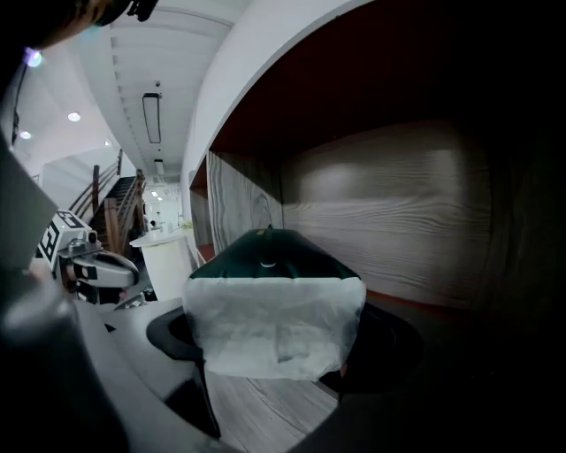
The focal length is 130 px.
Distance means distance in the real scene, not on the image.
Point [341, 162] and point [327, 192] are 4.6cm apart.
The camera depth at point [159, 193] is 195.9cm.
Relative to the camera, point [378, 170] sits at a depth of 12.8cm.
The estimated depth of point [309, 169] from the camera is 20.0cm.
The distance from the camera to point [335, 139] is 15.7cm.
Relative to the camera, point [307, 203] sits at a depth of 21.5cm.
